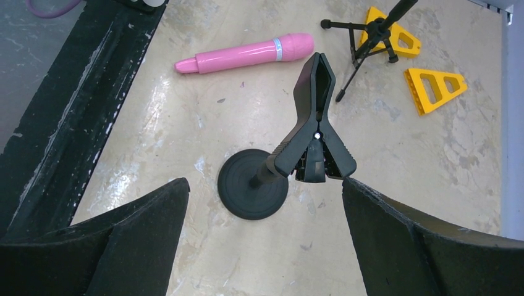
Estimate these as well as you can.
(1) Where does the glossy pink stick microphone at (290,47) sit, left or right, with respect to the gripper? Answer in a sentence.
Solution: The lateral correction needed for the glossy pink stick microphone at (290,47) is to the right.
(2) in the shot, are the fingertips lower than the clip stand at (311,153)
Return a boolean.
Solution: True.
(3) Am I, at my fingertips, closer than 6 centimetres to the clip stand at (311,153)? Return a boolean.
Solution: True
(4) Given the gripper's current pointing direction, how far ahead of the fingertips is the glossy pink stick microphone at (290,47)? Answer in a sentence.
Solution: Ignoring sideways offset, the glossy pink stick microphone at (290,47) is ahead of the fingertips along the tool axis by 35.2 centimetres.
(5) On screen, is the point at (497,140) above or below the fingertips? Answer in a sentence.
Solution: The point at (497,140) appears above the fingertips in the image.
